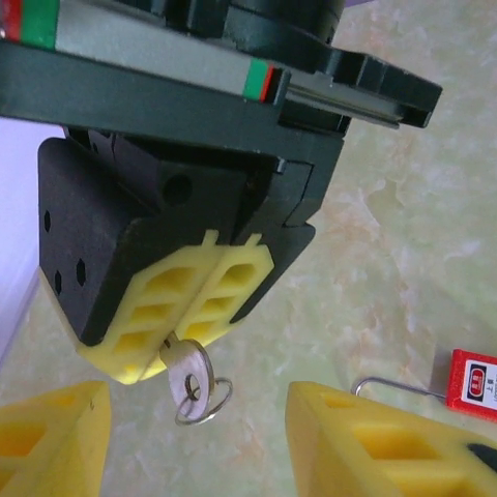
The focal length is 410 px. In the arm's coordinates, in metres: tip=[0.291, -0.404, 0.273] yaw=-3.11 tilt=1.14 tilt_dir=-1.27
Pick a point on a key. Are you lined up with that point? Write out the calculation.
Key: at (191, 364)
Where the gripper would land if it went straight down: (209, 380)
Offset right in the image ≈ -0.005 m
Offset up in the image ≈ 0.004 m
Image right, in the arm's axes = (cos(yaw), sin(yaw)) = (cos(-3.11), sin(-3.11)) = (-1.000, -0.032)
Image up, in the arm's axes = (-sin(yaw), cos(yaw)) = (0.032, -1.000)
Move = offset right × image right + offset up × image up = -0.005 × (-1.000, -0.032) + 0.004 × (0.032, -1.000) = (0.005, -0.004) m
New position = tip + move = (0.291, -0.404) + (0.005, -0.004) = (0.296, -0.408) m
Length of the move = √(0.005² + (-0.004)²) = 0.006 m
Lined up (within 0.02 m)? 0.006 < 0.02, so yes
